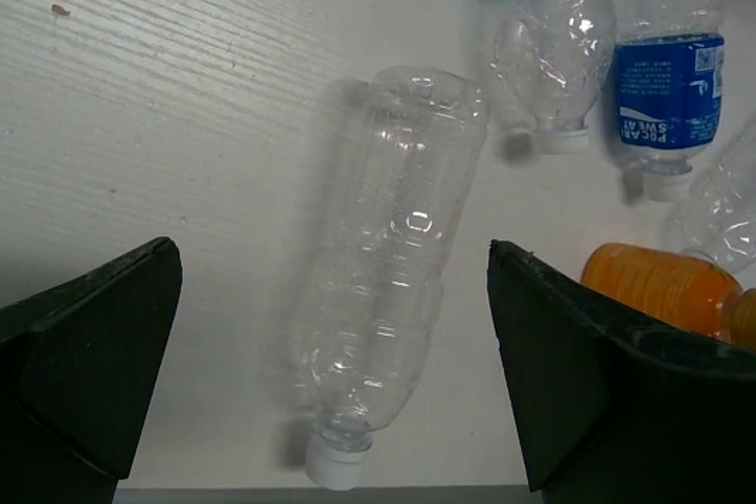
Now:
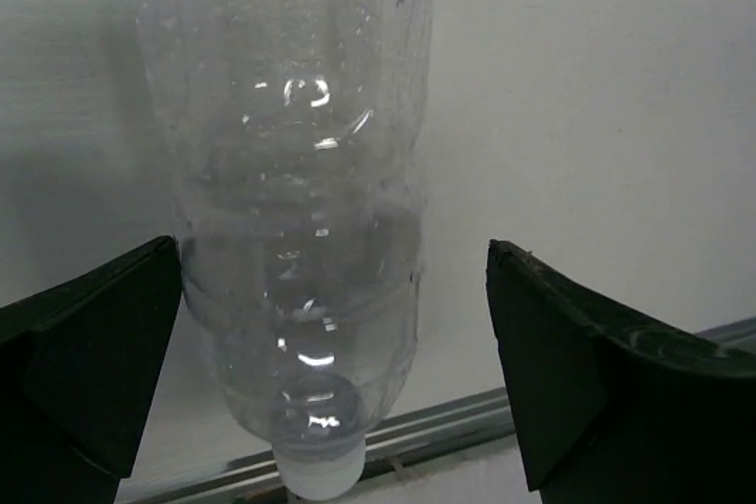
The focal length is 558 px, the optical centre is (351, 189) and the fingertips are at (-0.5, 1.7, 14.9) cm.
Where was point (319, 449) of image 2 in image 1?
[343, 437]
